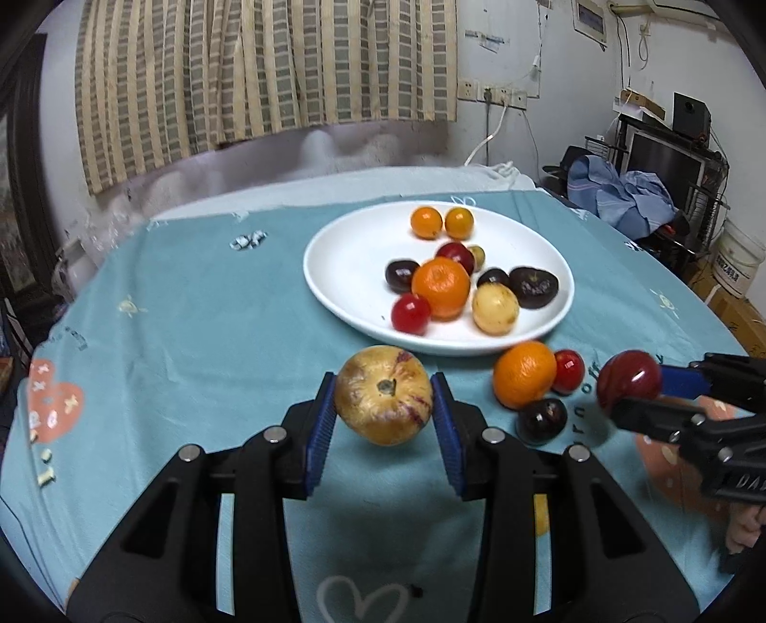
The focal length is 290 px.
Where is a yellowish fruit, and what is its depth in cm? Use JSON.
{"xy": [383, 396], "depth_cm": 10.3}
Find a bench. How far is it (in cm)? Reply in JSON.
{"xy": [192, 312], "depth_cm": 25.1}
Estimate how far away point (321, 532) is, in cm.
11.5
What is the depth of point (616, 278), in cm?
25.6
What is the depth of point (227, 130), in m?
0.70
